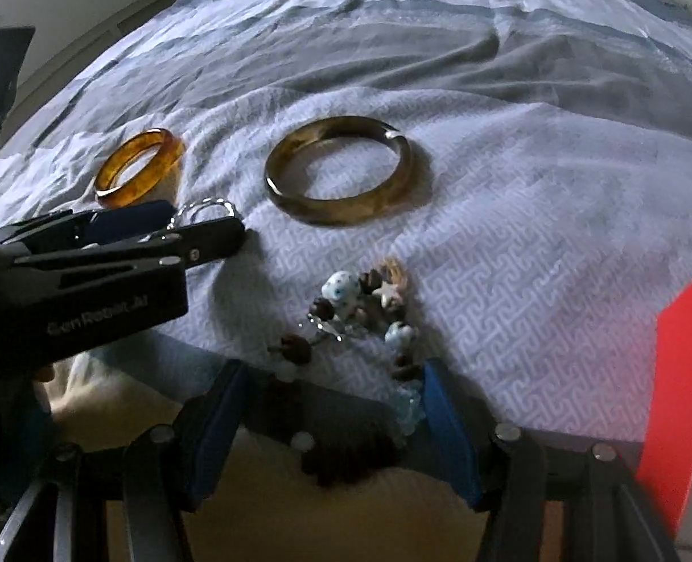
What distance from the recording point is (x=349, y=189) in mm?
161

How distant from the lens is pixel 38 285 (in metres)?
0.07

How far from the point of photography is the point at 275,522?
91mm

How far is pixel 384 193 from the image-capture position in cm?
15.1

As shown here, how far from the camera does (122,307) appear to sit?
0.09m

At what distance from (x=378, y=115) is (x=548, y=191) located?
0.10 m

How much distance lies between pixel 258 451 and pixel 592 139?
0.22 meters

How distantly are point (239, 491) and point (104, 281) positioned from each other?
0.262 ft

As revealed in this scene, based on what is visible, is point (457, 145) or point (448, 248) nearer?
point (448, 248)

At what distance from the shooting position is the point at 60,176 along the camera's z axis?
249mm

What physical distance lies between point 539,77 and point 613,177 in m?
0.10

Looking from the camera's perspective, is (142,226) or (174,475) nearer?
(174,475)

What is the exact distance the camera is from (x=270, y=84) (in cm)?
22.7

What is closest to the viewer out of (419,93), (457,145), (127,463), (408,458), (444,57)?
(127,463)

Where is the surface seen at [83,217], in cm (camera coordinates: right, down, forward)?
(-13.7, -3.3, 14.3)

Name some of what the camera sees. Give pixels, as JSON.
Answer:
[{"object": "red box", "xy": [681, 374]}, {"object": "beaded bracelet", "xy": [362, 312]}]

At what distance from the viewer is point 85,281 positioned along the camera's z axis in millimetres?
86

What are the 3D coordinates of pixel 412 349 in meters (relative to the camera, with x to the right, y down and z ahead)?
(0.023, 0.024, 0.117)
